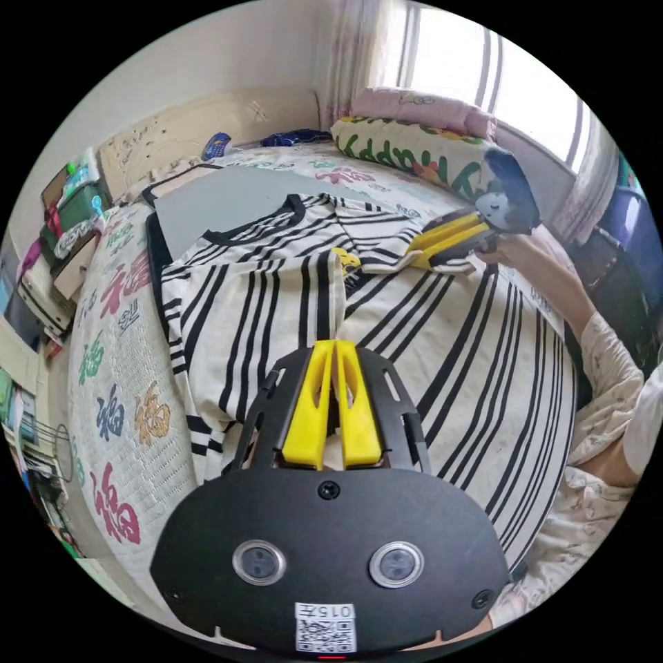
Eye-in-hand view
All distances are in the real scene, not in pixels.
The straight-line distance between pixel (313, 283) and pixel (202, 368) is 19.1 centimeters.
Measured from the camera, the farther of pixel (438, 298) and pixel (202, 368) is pixel (438, 298).
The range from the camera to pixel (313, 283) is 27.2 centimeters.
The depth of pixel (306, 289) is 27.3 centimeters.
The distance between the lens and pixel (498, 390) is 22.8 centimeters.
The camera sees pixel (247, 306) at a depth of 26.4 centimeters.
